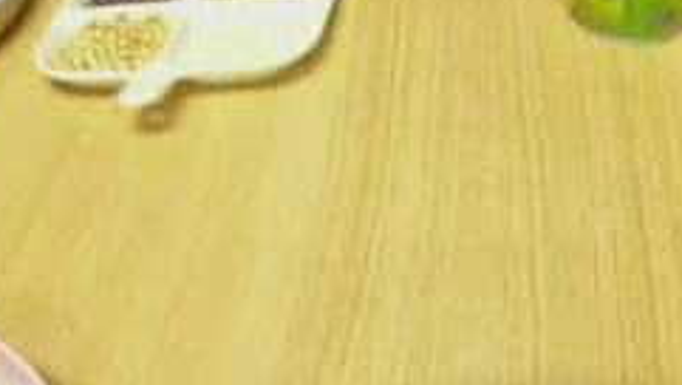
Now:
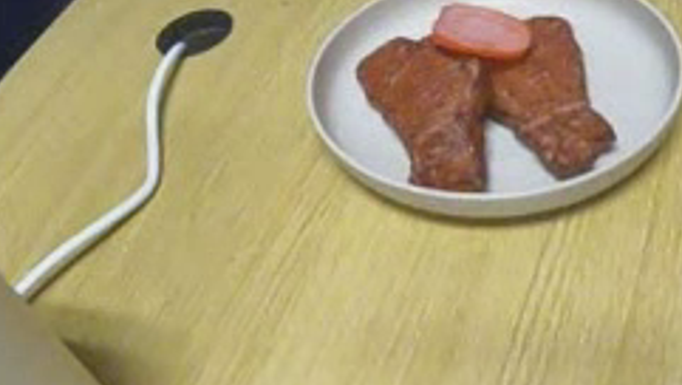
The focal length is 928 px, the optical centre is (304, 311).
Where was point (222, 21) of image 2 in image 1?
out of view
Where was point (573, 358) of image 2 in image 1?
out of view
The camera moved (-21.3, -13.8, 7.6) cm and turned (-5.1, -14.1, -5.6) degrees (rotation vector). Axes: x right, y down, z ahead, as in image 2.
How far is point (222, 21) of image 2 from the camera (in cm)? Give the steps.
In image 1: out of view, so can't triangulate
Depth by eye: about 61.3 cm
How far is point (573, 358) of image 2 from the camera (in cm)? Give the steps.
In image 1: out of view, so can't triangulate
Depth by eye: about 37.9 cm
